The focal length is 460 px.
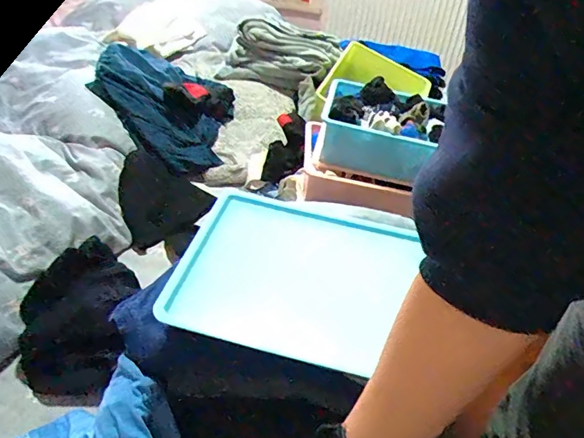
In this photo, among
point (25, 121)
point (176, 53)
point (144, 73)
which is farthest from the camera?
point (176, 53)

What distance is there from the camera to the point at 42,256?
0.691 m

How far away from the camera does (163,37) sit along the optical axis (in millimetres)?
1189

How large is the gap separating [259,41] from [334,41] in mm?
225

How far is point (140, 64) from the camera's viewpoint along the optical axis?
3.251ft

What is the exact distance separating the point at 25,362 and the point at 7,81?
0.628m

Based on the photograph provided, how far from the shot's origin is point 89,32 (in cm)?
107.6

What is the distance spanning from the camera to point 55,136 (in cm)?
87.4

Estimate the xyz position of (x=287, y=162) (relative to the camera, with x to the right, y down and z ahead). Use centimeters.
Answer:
(-1.0, -12.5, 102.2)

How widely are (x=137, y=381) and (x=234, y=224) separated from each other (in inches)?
8.67

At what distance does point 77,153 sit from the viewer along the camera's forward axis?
84.6 cm

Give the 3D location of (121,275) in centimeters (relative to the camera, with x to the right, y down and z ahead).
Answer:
(-26.7, 8.8, 72.5)

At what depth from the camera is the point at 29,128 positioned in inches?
34.22

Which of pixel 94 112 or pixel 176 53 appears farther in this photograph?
pixel 176 53

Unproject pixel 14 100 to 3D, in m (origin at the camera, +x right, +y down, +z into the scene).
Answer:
(-0.568, -0.242, 0.949)

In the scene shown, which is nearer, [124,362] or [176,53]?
[124,362]

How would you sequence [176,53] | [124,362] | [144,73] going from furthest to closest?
[176,53], [144,73], [124,362]

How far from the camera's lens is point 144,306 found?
56.7cm

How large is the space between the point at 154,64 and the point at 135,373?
0.716m

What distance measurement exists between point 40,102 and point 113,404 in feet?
2.107

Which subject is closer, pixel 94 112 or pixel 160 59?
pixel 94 112

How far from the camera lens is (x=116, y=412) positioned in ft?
1.654

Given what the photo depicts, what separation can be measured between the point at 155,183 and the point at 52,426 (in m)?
0.472
